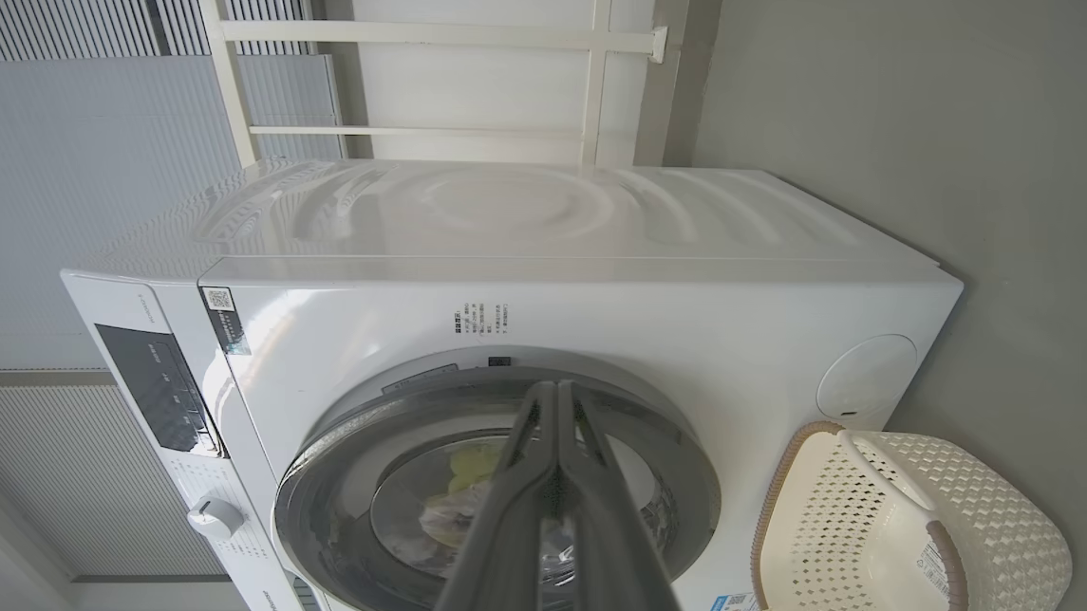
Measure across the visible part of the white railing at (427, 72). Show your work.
Physical span: about 72.5 cm
Opposite edges: (215, 72), (604, 72)
Span in pixels = 604 - 215 = 389 px
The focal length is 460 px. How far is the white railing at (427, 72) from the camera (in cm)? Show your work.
Distance from the camera = focal length * physical span / span in pixels = 460 * 72.5 / 389 = 85.7 cm
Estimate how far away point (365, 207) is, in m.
0.487
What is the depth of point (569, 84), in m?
0.962
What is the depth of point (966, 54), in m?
0.408
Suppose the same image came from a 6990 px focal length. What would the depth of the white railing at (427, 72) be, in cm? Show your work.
Distance from the camera = focal length * physical span / span in pixels = 6990 * 72.5 / 389 = 1302.8 cm
